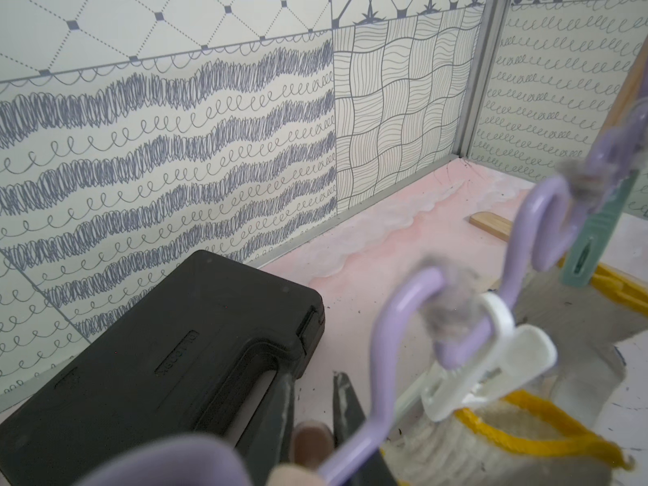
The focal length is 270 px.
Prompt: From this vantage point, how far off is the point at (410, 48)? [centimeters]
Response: 45.5 centimeters

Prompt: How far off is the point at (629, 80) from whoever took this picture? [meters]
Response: 0.243 meters

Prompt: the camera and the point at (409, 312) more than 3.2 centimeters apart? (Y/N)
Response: Y

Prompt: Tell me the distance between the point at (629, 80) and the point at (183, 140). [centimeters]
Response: 42.8 centimeters

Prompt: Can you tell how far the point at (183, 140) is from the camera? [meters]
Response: 0.302 meters

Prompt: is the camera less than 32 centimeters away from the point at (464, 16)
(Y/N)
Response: N

